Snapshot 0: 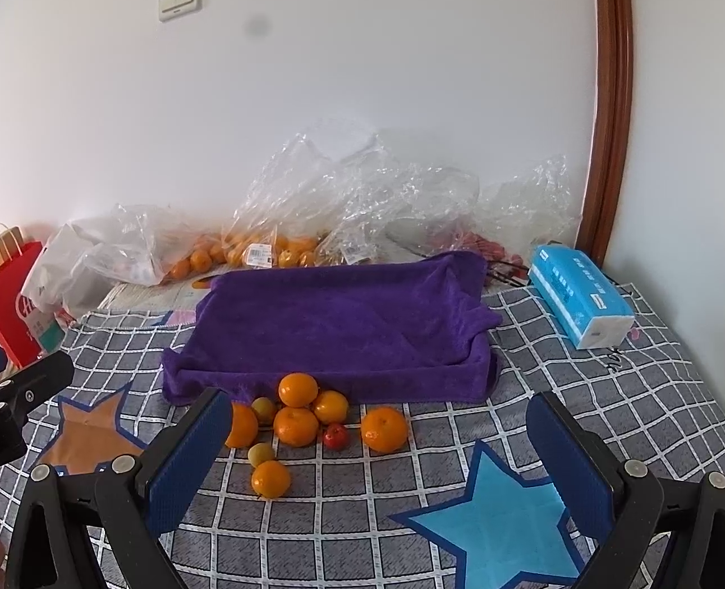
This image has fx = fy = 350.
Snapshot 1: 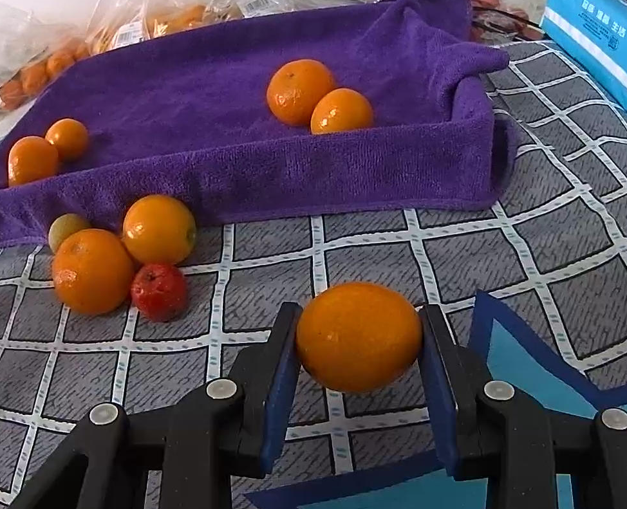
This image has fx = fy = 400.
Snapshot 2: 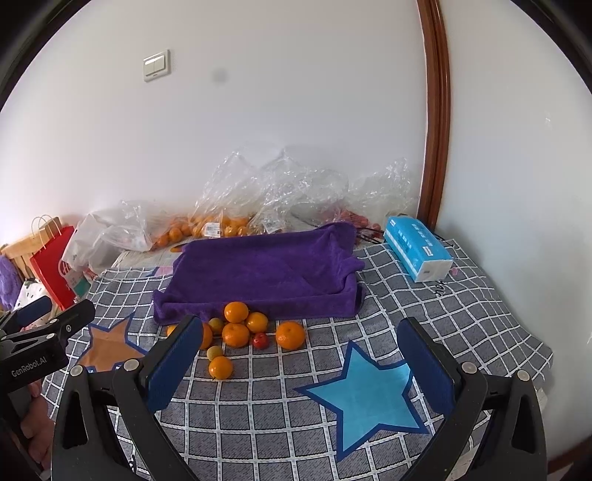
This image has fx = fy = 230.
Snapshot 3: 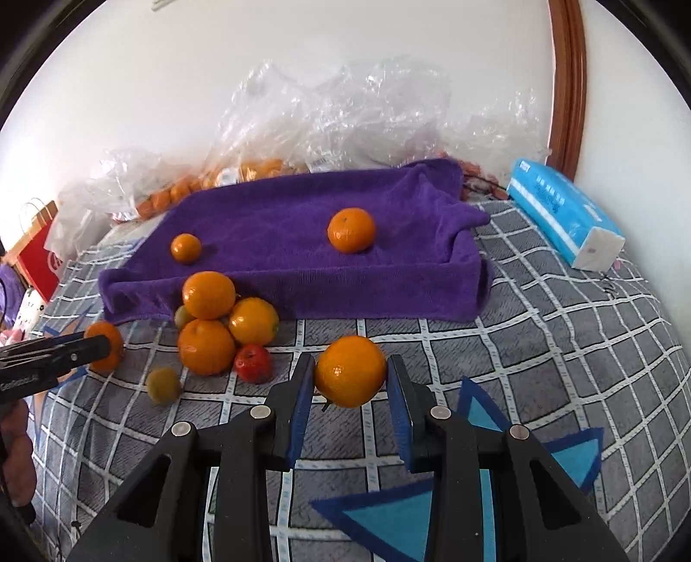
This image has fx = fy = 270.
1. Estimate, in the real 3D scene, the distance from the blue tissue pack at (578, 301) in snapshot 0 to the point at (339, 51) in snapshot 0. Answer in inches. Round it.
21 inches
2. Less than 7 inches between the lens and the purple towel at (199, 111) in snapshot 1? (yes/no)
no
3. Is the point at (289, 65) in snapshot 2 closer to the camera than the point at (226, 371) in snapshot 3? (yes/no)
no
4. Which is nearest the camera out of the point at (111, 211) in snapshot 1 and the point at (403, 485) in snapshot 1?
the point at (403, 485) in snapshot 1
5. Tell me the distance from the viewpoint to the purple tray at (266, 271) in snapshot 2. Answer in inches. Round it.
18 inches
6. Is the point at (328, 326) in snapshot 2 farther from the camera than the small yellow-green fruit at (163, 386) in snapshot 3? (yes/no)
yes
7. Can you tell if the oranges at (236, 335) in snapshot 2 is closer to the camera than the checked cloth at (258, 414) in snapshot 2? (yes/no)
no
